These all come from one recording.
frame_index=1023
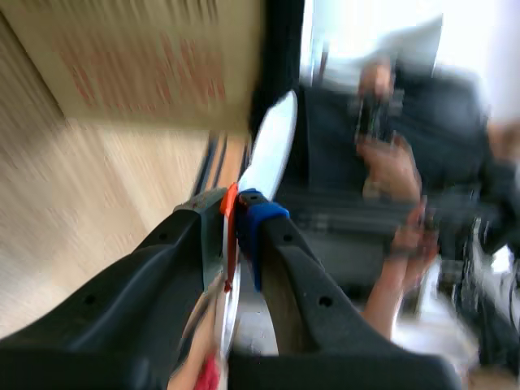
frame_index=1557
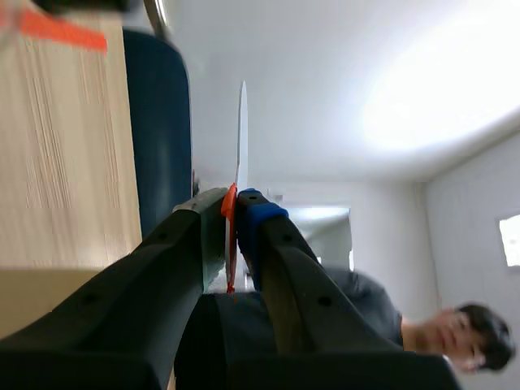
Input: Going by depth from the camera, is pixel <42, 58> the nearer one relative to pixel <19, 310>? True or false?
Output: False.
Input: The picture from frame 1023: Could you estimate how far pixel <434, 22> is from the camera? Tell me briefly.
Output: It's about 2242 mm away.
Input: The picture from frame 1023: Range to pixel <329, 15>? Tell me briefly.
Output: Its depth is about 2512 mm.
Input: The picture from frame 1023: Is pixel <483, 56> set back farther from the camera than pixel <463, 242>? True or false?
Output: True.
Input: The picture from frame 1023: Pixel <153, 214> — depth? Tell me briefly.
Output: 276 mm from the camera.
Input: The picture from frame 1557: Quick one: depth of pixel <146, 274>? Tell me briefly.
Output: Depth: 72 mm.
